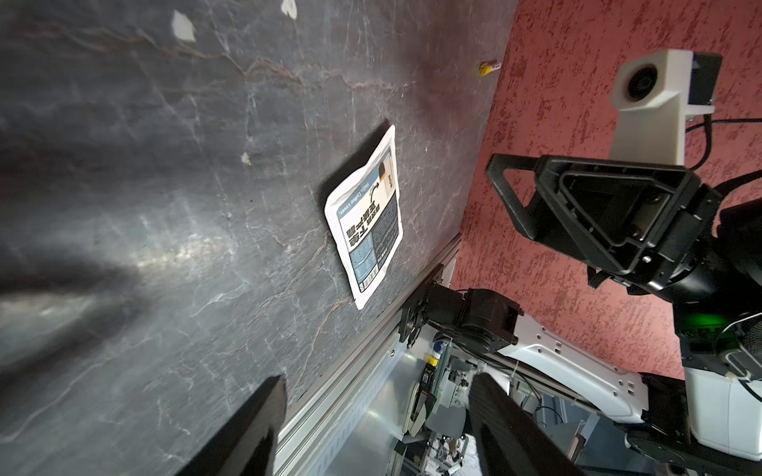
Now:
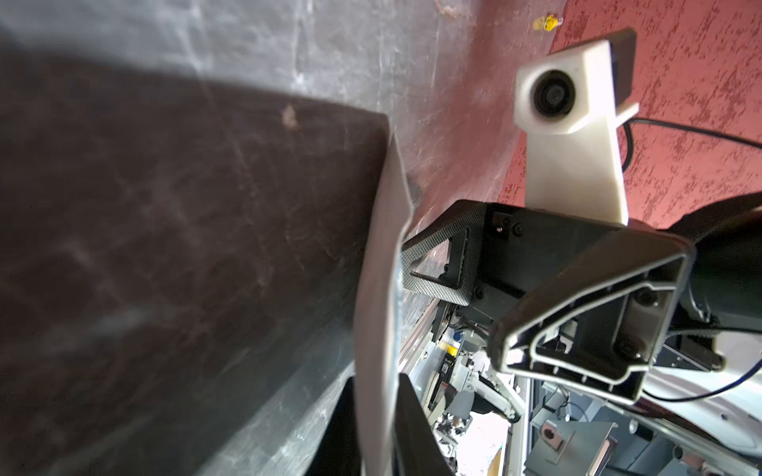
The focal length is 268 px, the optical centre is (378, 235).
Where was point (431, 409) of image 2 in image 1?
[413, 419]
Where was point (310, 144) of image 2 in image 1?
[259, 171]
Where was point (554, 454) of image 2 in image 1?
hidden
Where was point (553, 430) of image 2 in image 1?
hidden
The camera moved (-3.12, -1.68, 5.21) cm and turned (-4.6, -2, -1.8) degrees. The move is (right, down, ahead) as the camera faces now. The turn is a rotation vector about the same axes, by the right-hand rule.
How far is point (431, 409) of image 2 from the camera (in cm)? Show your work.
In image 1: (413, 419)
Lens distortion: small, but non-square pixels can throw off triangulation
Depth: about 70.0 cm
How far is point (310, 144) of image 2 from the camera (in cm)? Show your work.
In image 1: (259, 171)
Lens distortion: small
Corrected for the turn = (259, 171) rotated by (4.6, 2, 1.8) degrees = (270, 145)
Shift in x = 270 - 310 = -40 px
Pixels from centre = 270 - 378 = -108 px
Depth = (focal length * move right - pixels from centre * move ahead) / shift = (268 * (-3.12) - (-108) * 5.21) / (-40) = (-836.16 - (-562.68)) / (-40) = -273.48 / (-40) = 6.8 cm
